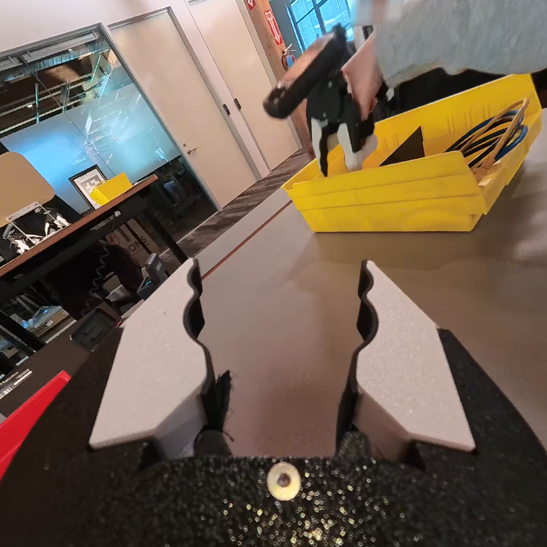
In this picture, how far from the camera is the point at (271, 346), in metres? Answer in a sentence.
The point at (271, 346) lies at roughly 0.333 metres from the camera.

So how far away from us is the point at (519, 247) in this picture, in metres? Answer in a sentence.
Looking through the camera, the point at (519, 247) is about 0.270 metres away.

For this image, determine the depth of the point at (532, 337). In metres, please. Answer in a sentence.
The camera sees the point at (532, 337) at a depth of 0.199 metres.

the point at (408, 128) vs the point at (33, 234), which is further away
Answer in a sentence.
Of the point at (408, 128) and the point at (33, 234), the one with the larger depth is the point at (33, 234).

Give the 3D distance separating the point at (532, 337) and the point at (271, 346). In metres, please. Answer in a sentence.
Measured point to point, the point at (532, 337) and the point at (271, 346) are 0.239 metres apart.

